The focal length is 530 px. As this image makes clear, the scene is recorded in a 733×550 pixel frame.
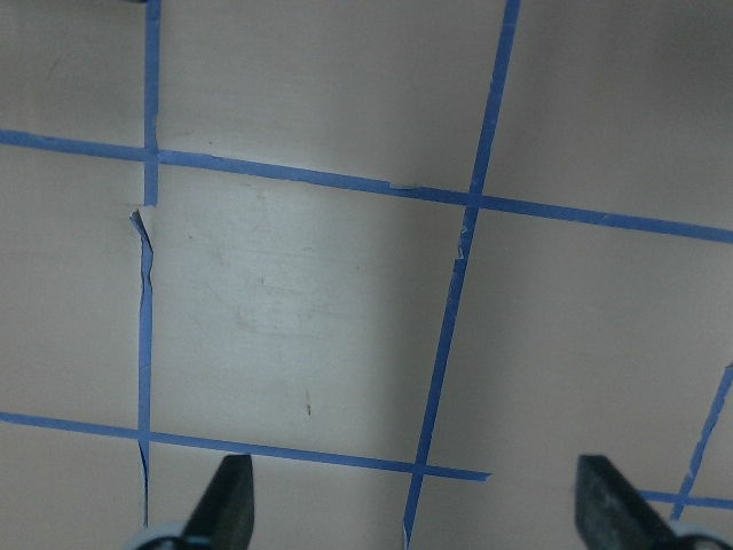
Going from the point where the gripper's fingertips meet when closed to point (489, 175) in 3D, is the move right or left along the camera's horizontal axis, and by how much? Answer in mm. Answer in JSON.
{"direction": "right", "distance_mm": 77}

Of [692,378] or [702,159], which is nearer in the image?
[702,159]

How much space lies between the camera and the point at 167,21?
14.34 inches

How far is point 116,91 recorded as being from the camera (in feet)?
1.240

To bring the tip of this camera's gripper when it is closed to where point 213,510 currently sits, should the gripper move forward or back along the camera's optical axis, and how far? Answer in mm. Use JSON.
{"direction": "back", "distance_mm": 45}

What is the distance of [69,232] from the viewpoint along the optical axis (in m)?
0.407

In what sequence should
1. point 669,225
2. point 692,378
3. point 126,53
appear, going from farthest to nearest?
point 692,378 > point 669,225 > point 126,53

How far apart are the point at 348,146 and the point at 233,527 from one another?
0.307 m

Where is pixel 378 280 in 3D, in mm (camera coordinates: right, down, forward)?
(7, 2, 419)

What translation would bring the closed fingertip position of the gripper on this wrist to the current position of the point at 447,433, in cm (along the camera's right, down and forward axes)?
(5.5, 7.8, 29.9)

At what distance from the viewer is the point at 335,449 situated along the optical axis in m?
0.464

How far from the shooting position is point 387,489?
47.6cm

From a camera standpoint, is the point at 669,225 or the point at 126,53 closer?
the point at 126,53

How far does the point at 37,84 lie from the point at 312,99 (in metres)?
0.196

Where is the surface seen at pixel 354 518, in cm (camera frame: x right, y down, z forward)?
(-1.4, 22.0, 48.5)

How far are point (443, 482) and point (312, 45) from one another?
37.6cm

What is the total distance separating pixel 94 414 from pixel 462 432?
31.5 cm

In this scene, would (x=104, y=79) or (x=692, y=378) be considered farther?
(x=692, y=378)

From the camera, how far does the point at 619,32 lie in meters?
0.367

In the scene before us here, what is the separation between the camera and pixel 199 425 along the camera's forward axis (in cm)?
45.6

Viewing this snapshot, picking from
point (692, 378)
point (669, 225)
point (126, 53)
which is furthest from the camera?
point (692, 378)

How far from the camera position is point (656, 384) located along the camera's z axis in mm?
446

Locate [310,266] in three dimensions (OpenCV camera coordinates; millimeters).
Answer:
(-46, -8, 416)

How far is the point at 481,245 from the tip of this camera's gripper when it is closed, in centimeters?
27.4

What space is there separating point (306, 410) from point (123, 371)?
0.155m

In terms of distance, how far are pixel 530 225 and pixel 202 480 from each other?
35.6 cm

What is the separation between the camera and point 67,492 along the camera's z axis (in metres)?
0.476
